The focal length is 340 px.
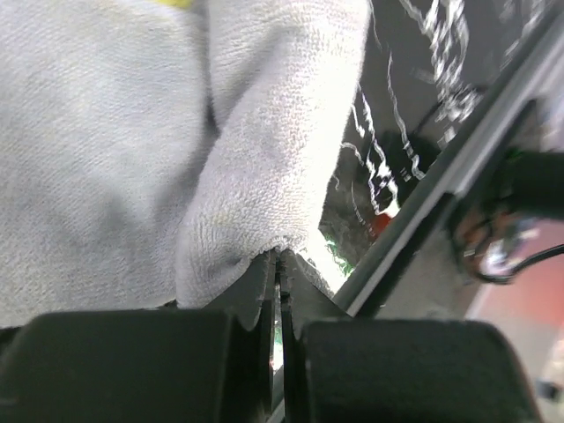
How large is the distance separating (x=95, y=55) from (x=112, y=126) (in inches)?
0.87

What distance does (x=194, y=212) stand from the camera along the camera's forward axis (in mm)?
123

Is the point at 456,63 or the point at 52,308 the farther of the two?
the point at 456,63

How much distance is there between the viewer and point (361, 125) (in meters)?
0.20

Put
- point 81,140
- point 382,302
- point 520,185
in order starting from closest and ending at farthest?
point 81,140 < point 382,302 < point 520,185

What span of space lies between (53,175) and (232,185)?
0.06 meters

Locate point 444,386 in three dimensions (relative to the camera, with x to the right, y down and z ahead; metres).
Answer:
(0.014, 0.015, 0.030)

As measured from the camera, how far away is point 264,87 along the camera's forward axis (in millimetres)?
126

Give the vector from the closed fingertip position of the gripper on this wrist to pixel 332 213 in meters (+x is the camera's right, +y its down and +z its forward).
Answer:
(0.029, -0.020, 0.043)

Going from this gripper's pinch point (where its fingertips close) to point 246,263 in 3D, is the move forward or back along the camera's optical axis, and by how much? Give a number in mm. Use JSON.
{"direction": "back", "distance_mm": 22}

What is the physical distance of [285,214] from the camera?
127 mm

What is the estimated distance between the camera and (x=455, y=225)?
27.4 centimetres

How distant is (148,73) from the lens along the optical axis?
12.2 centimetres

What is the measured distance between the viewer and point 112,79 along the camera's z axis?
0.373ft

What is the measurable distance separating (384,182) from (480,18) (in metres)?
0.16

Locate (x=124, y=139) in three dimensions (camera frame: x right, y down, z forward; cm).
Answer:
(-5.5, -2.6, 11.9)

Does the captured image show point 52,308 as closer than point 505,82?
Yes

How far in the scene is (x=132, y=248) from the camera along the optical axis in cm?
12.6

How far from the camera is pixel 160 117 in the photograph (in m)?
0.13

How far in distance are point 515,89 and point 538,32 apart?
0.230 feet

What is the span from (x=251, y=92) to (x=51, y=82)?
63mm

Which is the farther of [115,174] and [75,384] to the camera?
[115,174]

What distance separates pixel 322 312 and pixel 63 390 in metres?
0.06

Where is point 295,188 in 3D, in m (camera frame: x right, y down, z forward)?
(0.005, -0.010, 0.128)

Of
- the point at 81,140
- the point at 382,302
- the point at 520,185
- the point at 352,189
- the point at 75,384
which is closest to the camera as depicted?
the point at 75,384

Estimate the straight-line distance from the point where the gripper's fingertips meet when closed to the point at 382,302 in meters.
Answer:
0.12

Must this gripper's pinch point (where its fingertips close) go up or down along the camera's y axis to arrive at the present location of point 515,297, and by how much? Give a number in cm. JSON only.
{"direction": "down", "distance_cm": 7.8}
